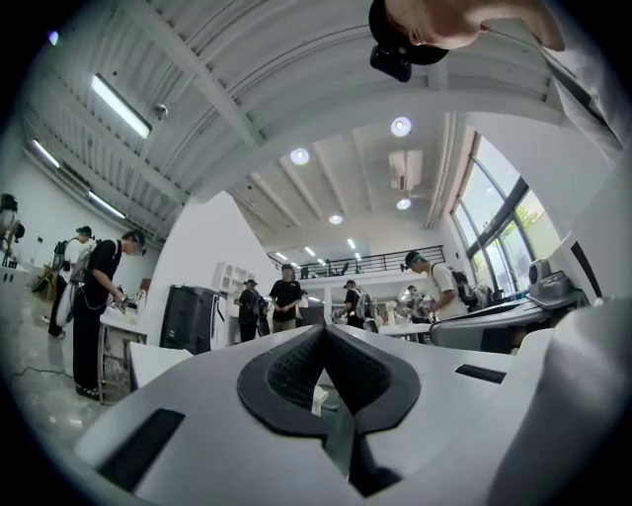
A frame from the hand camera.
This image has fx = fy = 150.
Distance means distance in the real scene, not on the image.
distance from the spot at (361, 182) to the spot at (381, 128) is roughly 2.20 meters
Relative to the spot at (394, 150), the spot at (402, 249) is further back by 1.91 meters.
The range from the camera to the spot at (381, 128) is 3.37 meters.
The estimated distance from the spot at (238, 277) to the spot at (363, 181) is 5.40 meters.
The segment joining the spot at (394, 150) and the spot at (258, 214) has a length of 6.18 meters.
